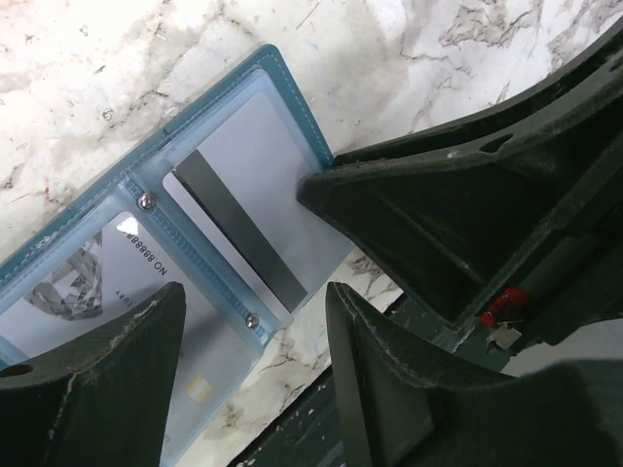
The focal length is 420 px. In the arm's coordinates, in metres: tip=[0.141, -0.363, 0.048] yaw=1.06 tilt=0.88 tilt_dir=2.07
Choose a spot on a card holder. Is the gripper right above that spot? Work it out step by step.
Card holder: at (192, 218)
Going straight down, the gripper lands at: (217, 273)
Offset right in the image ≈ -0.011 m
Offset up in the image ≈ 0.024 m
Image right, in the arm's axes = (cos(yaw), sin(yaw)) = (cos(1.06), sin(1.06)) = (0.489, 0.872)
Image up, in the arm's axes = (-sin(yaw), cos(yaw)) = (-0.872, 0.489)
Move = offset right · image right + offset up · image up = -0.011 · (0.489, 0.872) + 0.024 · (-0.872, 0.489) = (-0.026, 0.002) m
Goal = tip + move = (0.141, -0.363) + (-0.026, 0.002) = (0.115, -0.361) m
Distance to move = √((-0.026)² + 0.002²) = 0.026 m
Lined up (within 0.02 m)? 0.026 ≥ 0.02, so no
